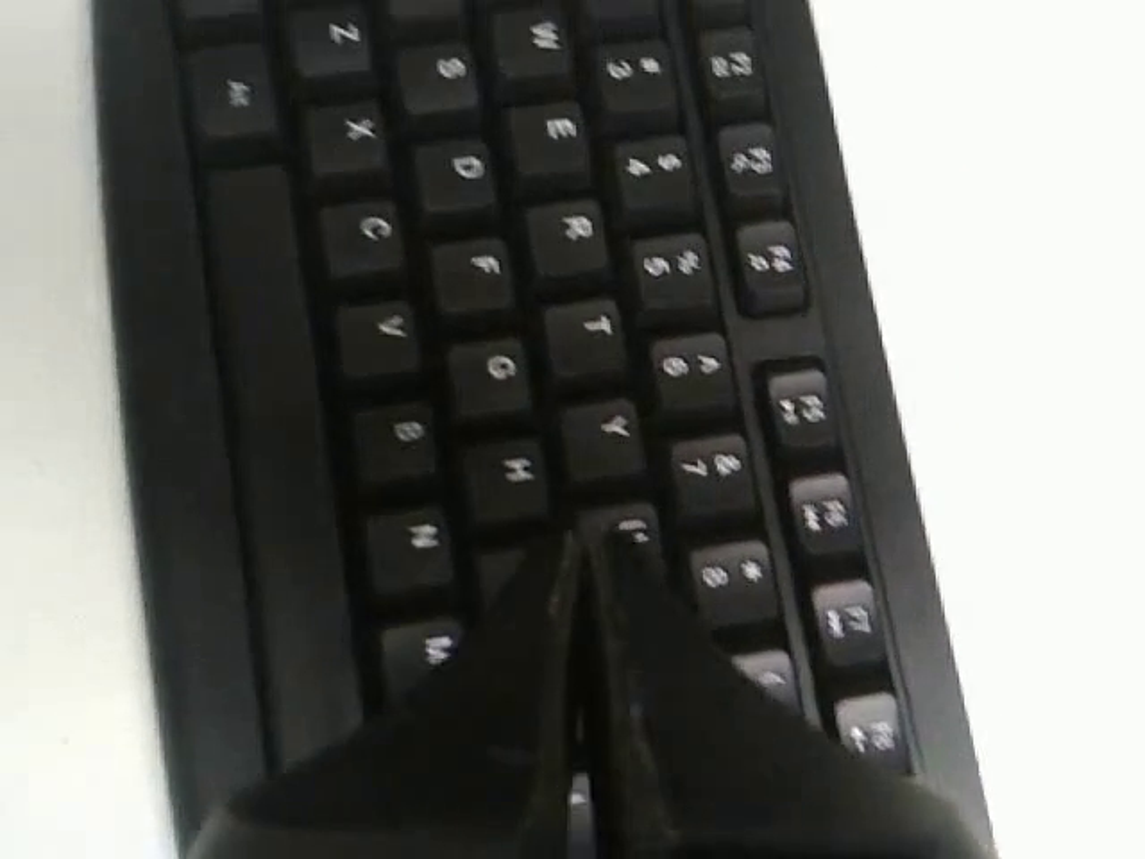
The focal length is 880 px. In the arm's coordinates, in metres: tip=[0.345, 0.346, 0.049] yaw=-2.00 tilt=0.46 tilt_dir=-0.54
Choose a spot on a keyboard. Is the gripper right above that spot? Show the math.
Keyboard: pixel (482, 269)
Going straight down, the gripper lands at: (562, 599)
Offset right in the picture ≈ -0.016 m
Offset up in the picture ≈ 0.061 m
Picture right, in the arm's axes = (cos(yaw), sin(yaw)) = (cos(-2.00), sin(-2.00)) = (-0.416, -0.909)
Picture up, in the arm's axes = (-sin(yaw), cos(yaw)) = (0.909, -0.416)
Move = offset right × picture right + offset up × picture up = -0.016 × (-0.416, -0.909) + 0.061 × (0.909, -0.416) = (0.062, -0.011) m
Target = tip + move = (0.345, 0.346) + (0.062, -0.011) = (0.407, 0.335) m
Length of the move = √(0.062² + (-0.011)²) = 0.063 m
Lined up (within 0.02 m)? 0.063 ≥ 0.02, so no
